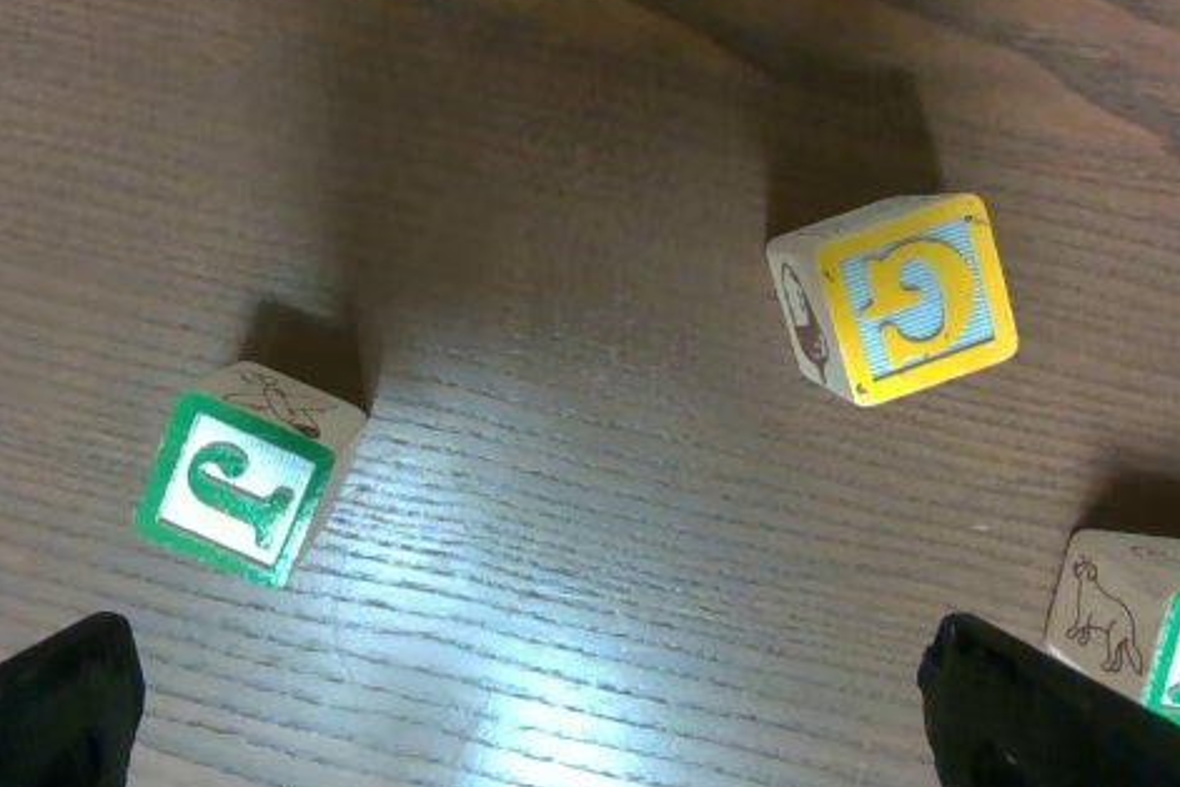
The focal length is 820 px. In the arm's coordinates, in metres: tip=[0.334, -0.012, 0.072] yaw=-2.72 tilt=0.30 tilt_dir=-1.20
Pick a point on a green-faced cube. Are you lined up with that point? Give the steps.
Green-faced cube: pixel (259, 444)
Going straight down, the gripper lands at: (515, 473)
Error right in the picture ≈ -0.045 m
Error up in the picture ≈ 0.014 m
Picture right, in the arm's axes = (cos(yaw), sin(yaw)) = (cos(-2.72), sin(-2.72)) = (-0.912, -0.409)
Picture up, in the arm's axes = (-sin(yaw), cos(yaw)) = (0.409, -0.912)
Move = error right × picture right + error up × picture up = -0.045 × (-0.912, -0.409) + 0.014 × (0.409, -0.912) = (0.047, 0.006) m
Goal = tip + move = (0.334, -0.012) + (0.047, 0.006) = (0.381, -0.006) m
Length of the move = √(0.047² + 0.006²) = 0.047 m
Lined up (within 0.02 m)? 0.047 ≥ 0.02, so no
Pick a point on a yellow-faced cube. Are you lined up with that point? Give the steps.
Yellow-faced cube: pixel (888, 271)
Going straight down, the gripper lands at: (515, 473)
Error right in the picture ≈ 0.063 m
Error up in the picture ≈ 0.045 m
Picture right, in the arm's axes = (cos(yaw), sin(yaw)) = (cos(-2.72), sin(-2.72)) = (-0.912, -0.409)
Picture up, in the arm's axes = (-sin(yaw), cos(yaw)) = (0.409, -0.912)
Move = error right × picture right + error up × picture up = 0.063 × (-0.912, -0.409) + 0.045 × (0.409, -0.912) = (-0.039, -0.067) m
Goal = tip + move = (0.334, -0.012) + (-0.039, -0.067) = (0.295, -0.079) m
Length of the move = √((-0.039)² + (-0.067)²) = 0.078 m
Lined up (within 0.02 m)? 0.078 ≥ 0.02, so no
